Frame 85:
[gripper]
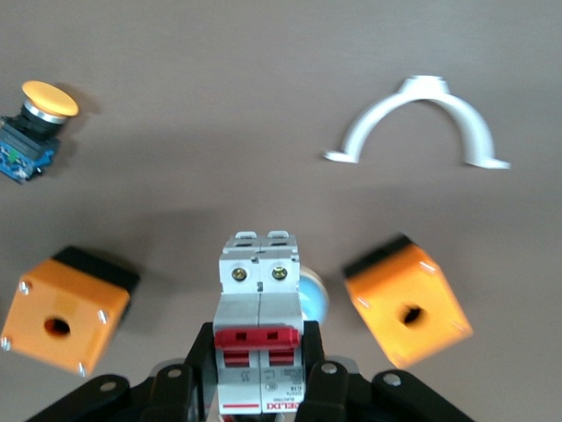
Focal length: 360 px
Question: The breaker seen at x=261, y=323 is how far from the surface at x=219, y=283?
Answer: 22.5 cm

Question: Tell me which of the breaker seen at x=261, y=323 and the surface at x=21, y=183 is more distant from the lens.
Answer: The surface at x=21, y=183

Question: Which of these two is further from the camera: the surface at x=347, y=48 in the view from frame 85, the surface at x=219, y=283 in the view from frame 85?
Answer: The surface at x=219, y=283 in the view from frame 85

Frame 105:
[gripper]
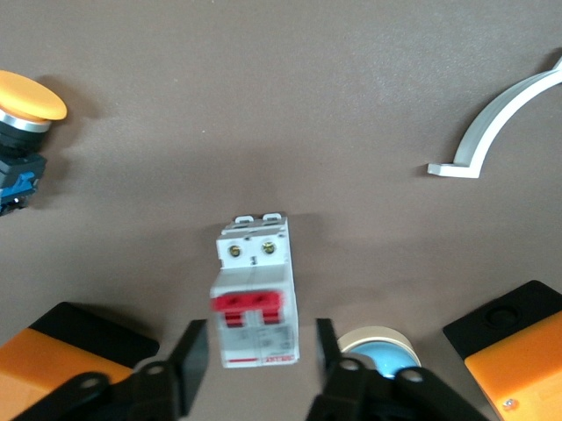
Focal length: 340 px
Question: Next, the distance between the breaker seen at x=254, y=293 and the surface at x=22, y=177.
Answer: 15.2 cm

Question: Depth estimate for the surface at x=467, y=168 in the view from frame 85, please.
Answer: 32.1 cm

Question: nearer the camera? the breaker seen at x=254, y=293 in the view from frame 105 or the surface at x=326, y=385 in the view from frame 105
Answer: The surface at x=326, y=385 in the view from frame 105

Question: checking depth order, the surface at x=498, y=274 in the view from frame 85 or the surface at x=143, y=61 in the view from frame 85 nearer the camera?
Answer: The surface at x=143, y=61 in the view from frame 85

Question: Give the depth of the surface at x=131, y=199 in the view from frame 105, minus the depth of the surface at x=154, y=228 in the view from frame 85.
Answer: -12.2 cm

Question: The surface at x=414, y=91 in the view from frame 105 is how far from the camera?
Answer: 19.4 cm

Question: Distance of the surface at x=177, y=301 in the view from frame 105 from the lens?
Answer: 23.2 cm

